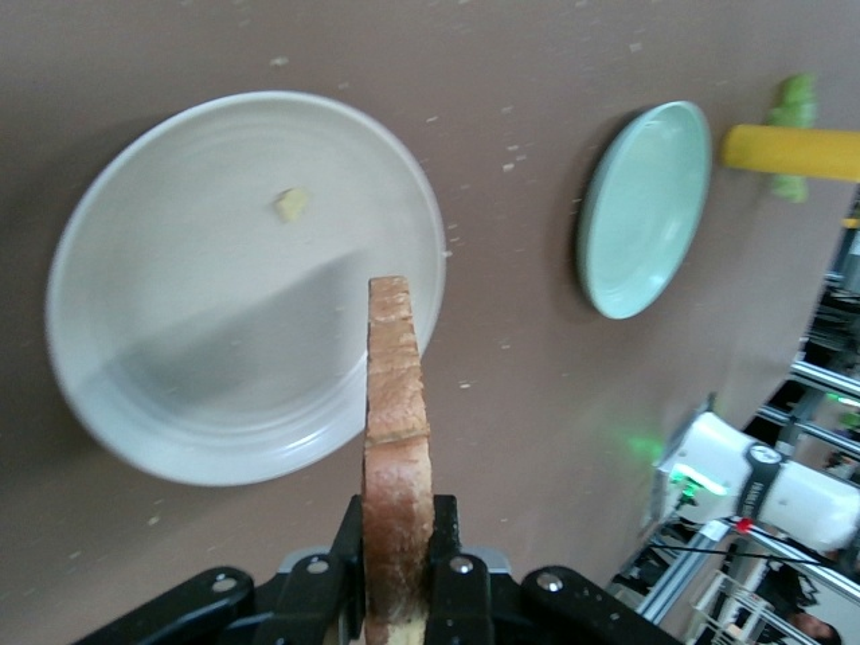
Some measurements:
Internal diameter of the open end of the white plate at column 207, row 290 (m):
0.190
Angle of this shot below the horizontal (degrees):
42
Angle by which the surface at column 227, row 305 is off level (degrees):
3
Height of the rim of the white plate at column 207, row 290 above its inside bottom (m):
0.015
